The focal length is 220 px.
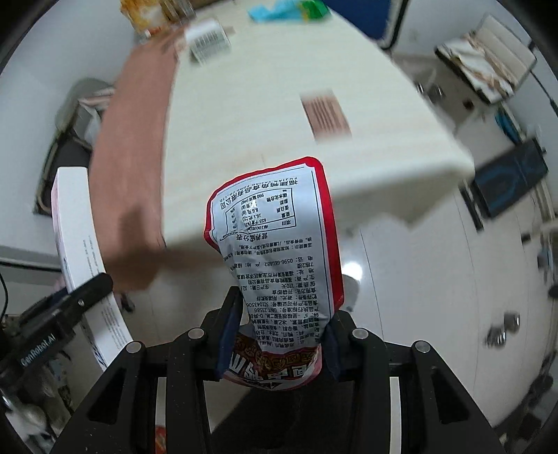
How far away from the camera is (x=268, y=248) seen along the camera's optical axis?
0.277 ft

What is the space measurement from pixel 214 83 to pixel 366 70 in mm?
253

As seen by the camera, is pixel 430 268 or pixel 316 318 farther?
pixel 430 268

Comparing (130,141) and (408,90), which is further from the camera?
(130,141)

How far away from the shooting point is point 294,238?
8.2 centimetres

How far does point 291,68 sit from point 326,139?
160 mm

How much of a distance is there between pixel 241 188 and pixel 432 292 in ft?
3.393

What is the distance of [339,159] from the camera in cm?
22.6

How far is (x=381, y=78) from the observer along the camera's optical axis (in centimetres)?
23.3

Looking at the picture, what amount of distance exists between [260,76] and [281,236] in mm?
318

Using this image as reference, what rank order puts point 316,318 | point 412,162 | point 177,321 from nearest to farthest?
point 316,318
point 412,162
point 177,321

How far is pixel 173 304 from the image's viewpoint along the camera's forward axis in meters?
0.989

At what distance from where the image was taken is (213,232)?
0.095 metres

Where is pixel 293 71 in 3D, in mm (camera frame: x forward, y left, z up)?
(261, -26, 259)

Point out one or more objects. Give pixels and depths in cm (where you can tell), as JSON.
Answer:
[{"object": "pale wooden table", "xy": [251, 122], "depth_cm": 25.8}, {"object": "brown wrapper", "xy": [326, 115], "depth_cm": 23.8}, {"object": "toothpaste box", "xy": [75, 251]}, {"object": "white barcode box", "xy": [207, 40]}, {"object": "orange-brown strip", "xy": [136, 139], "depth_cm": 30.8}, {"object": "white floor", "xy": [418, 279], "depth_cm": 79.5}]

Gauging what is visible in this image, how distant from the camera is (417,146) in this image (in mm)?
209

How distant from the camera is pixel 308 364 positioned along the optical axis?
0.090m

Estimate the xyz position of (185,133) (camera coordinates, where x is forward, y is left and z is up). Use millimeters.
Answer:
(279, 139, 158)
